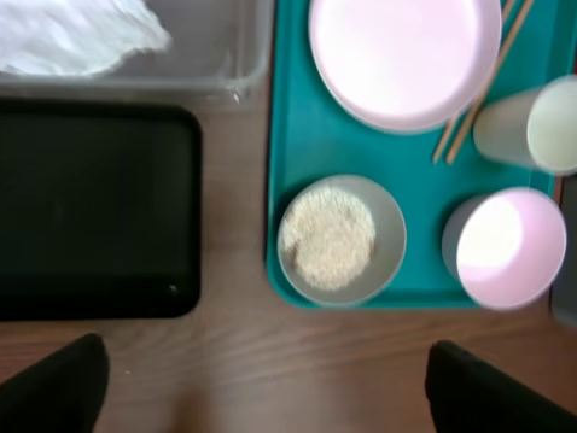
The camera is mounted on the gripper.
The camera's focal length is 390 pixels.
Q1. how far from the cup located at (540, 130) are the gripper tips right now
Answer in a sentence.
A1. The cup located at (540, 130) is located 34.2 cm from the end effector's fingertips.

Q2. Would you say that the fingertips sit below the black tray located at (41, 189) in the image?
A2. Yes.

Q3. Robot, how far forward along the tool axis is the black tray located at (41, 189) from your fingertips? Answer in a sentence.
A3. The approach depth from the fingertips to the black tray located at (41, 189) is about 25.8 cm.

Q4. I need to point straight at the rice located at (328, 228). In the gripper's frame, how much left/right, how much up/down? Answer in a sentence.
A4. To center the rice located at (328, 228) on the tool axis, the gripper moves 6.0 cm right and 10.9 cm down.

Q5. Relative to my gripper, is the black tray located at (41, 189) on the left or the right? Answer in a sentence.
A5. To bring the tool in line with the black tray located at (41, 189), nudge it left.

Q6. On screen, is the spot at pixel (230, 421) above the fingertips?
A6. No.

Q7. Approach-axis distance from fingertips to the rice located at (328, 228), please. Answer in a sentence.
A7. Along the gripper's pointing direction, the rice located at (328, 228) lies ahead of the fingertips by 27.3 cm.

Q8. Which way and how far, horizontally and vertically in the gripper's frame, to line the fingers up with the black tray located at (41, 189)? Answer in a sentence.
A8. The in-plane displacement from the gripper axis to the black tray located at (41, 189) amounts to 20.7 cm left and 6.2 cm down.

